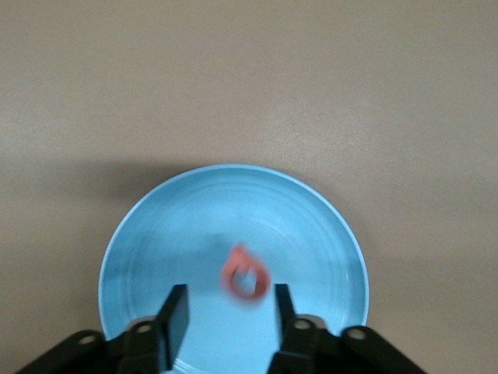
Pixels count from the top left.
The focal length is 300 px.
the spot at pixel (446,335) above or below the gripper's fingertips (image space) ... below
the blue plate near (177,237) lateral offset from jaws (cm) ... left 4.6
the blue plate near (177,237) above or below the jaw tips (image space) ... above
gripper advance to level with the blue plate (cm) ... 7.3
